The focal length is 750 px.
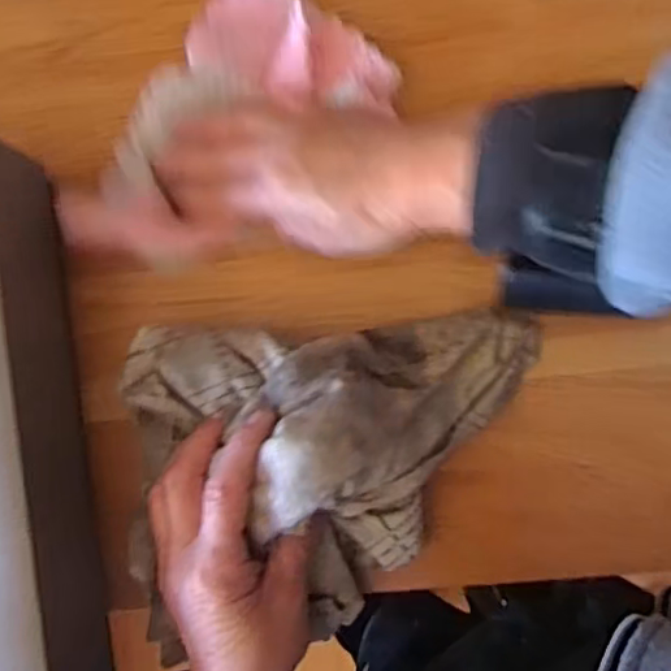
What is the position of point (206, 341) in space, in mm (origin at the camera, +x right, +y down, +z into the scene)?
(-60, 3, 351)

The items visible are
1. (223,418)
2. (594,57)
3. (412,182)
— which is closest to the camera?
(412,182)

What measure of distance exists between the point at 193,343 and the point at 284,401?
51mm

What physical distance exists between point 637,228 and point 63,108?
311mm

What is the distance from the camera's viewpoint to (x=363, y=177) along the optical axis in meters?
0.325

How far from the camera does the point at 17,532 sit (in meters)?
0.316

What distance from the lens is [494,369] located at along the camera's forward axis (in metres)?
0.370

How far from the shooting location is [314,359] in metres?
0.343

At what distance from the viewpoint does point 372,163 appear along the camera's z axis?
32.3cm

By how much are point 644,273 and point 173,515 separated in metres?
0.221

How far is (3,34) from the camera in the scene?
418 millimetres

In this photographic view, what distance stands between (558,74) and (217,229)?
19.3 centimetres

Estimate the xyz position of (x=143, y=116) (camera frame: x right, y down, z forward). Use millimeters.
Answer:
(-99, -113, 393)

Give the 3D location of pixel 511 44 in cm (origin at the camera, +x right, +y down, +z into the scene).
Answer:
(9.2, -15.2, 39.4)

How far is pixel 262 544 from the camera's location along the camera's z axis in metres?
0.332

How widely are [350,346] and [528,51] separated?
184mm

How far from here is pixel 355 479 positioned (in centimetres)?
33.4

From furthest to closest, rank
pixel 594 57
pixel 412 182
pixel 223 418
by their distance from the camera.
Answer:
pixel 594 57 → pixel 223 418 → pixel 412 182

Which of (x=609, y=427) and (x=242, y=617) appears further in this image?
(x=609, y=427)

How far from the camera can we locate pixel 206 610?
0.323 metres

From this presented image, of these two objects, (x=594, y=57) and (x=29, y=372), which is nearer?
(x=29, y=372)

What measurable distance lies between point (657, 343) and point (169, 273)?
244 mm
